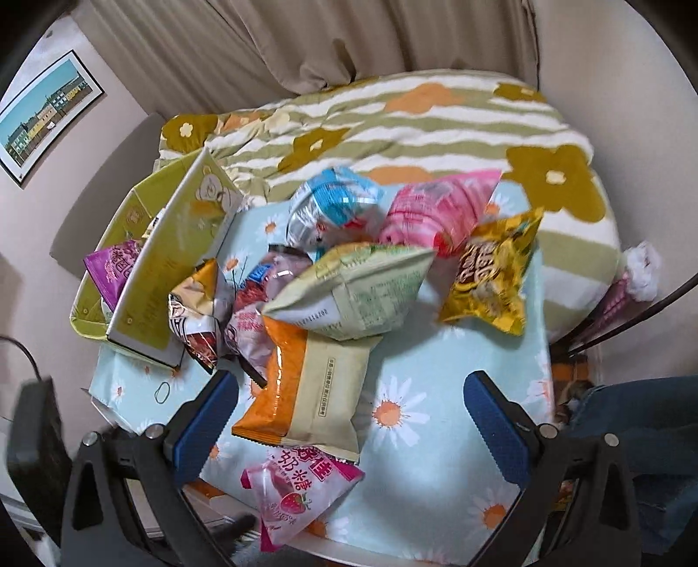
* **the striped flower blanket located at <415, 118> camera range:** 66 cm
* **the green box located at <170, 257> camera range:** 28 cm
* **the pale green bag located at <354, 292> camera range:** 17 cm
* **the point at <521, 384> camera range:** 15 cm
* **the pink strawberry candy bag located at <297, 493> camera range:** 16 cm
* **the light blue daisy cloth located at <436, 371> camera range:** 21 cm
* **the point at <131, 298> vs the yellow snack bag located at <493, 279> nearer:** The yellow snack bag located at <493, 279>
